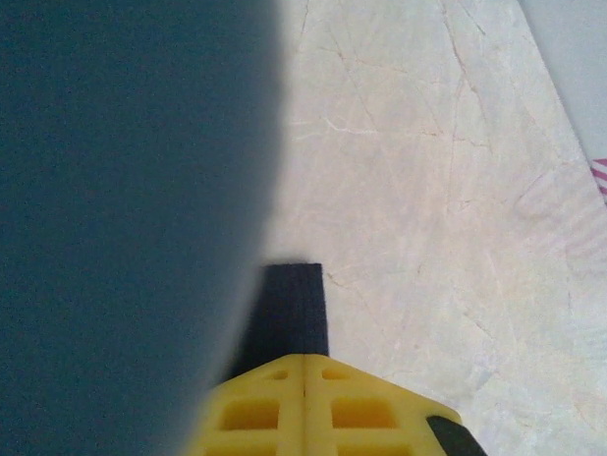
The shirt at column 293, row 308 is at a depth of 10.8cm.
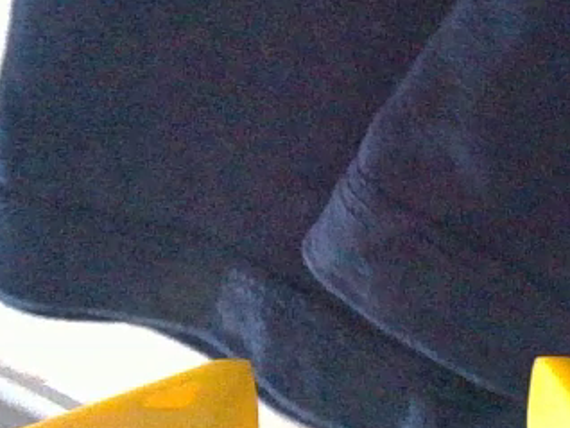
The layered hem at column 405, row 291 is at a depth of 14.3cm.
